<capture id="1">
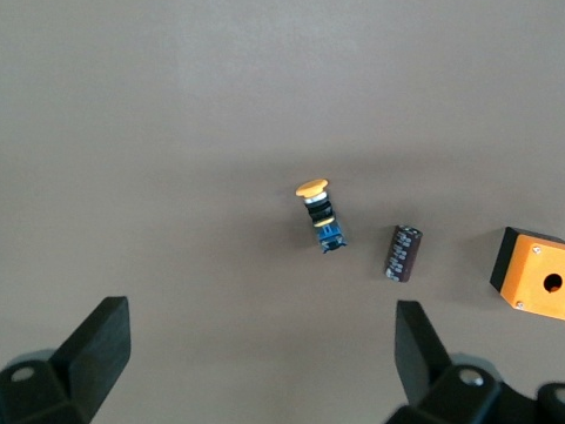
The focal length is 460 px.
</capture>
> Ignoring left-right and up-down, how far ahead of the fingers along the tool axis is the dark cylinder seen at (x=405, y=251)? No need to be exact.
approx. 350 mm
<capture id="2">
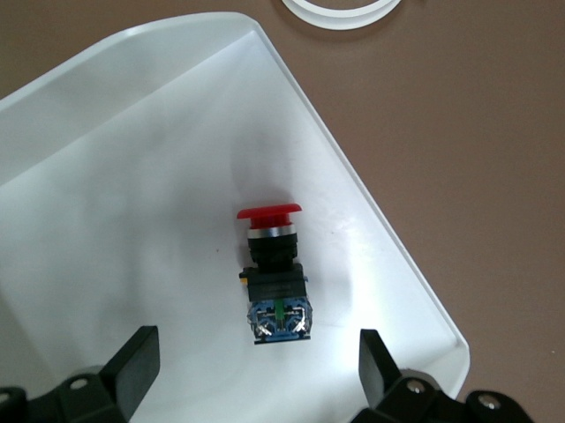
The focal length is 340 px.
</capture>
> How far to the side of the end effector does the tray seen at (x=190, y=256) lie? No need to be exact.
left by 55 mm
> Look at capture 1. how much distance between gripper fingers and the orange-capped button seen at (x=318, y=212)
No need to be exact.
approx. 358 mm
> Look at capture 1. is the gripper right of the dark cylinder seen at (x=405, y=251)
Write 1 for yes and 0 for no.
0
